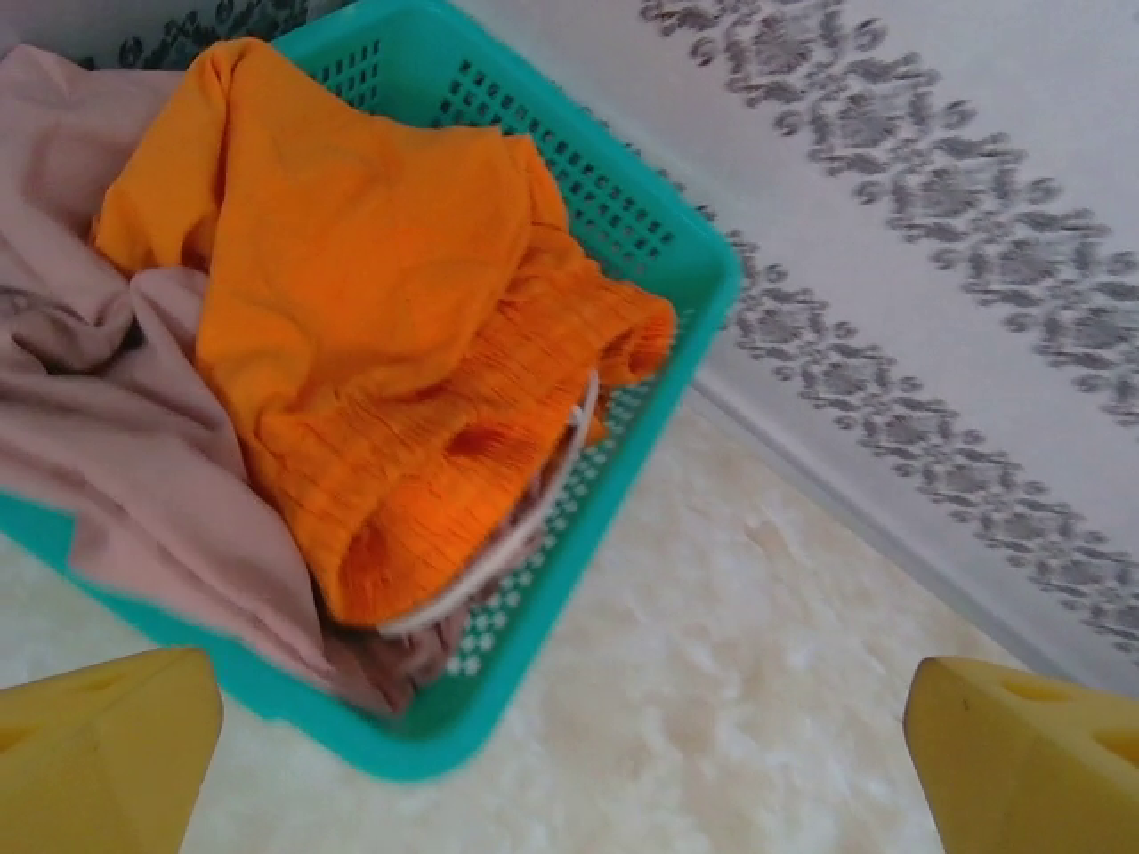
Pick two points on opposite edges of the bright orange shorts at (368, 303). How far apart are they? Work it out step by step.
Real size: about 21.6 cm
Endpoints: (182, 86), (528, 490)
Apparent size = sqrt((528 - 182)^2 + (490 - 86)^2) = 532 px
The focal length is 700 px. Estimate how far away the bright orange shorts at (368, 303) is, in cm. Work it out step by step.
Depth = focal length * real size / apparent size = 700 * 21.6 / 532 = 28.4 cm
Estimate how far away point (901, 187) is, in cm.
37.9
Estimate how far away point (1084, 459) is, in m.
0.448
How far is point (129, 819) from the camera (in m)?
0.077
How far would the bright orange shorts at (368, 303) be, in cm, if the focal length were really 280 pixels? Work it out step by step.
Depth = focal length * real size / apparent size = 280 * 21.6 / 532 = 11.4 cm
